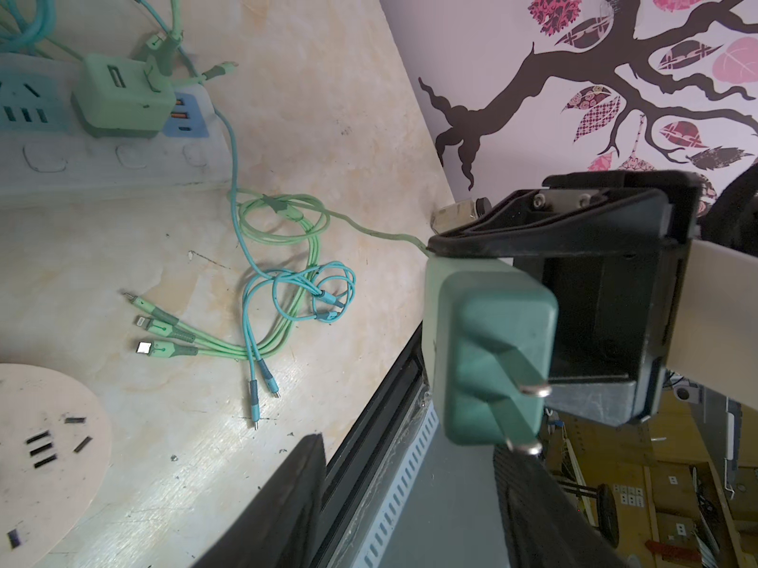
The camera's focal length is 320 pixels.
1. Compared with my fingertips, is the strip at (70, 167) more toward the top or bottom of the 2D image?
Top.
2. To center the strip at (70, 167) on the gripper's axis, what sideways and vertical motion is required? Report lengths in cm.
Left: 20.6 cm, up: 5.4 cm.
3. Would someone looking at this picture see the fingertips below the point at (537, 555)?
No.
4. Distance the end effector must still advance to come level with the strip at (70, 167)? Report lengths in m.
0.139 m.
